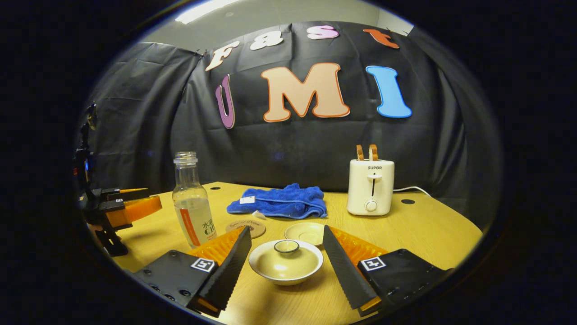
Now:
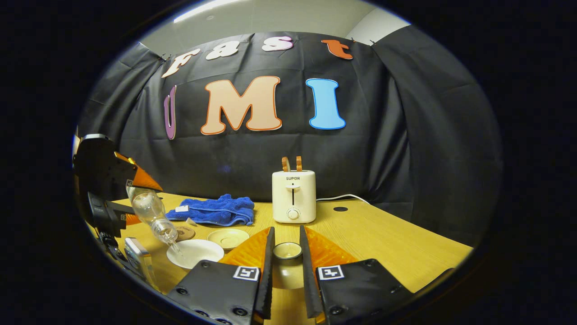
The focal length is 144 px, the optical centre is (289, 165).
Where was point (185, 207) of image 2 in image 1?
[252, 199]
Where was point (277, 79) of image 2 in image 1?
[336, 66]
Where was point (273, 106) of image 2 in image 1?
[339, 92]
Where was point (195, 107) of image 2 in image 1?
[252, 95]
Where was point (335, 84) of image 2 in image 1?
[394, 72]
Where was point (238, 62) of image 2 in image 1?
[289, 50]
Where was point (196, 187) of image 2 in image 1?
[258, 176]
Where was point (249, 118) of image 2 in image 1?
[315, 105]
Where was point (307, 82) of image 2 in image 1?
[367, 69]
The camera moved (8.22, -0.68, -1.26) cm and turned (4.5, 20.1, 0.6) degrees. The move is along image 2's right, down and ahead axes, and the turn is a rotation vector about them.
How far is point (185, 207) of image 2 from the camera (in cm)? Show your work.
In image 1: (252, 199)
Lens distortion: too large to triangulate
Depth ≈ 36.5 cm
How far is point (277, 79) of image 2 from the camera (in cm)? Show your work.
In image 1: (336, 66)
Lens distortion: too large to triangulate
Depth ≈ 57.4 cm
